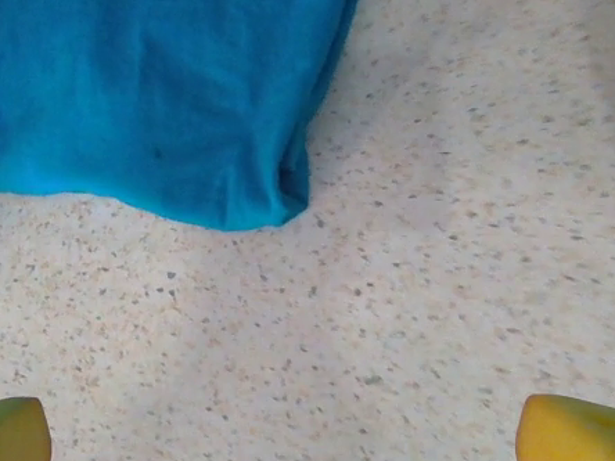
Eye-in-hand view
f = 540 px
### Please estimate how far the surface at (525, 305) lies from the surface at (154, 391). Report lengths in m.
0.170 metres

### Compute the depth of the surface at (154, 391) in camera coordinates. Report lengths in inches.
9.9 inches

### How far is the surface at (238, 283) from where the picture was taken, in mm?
257 millimetres

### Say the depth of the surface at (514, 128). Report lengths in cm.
24.8 centimetres

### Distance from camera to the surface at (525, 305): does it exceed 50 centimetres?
no

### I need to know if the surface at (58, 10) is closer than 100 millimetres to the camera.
no

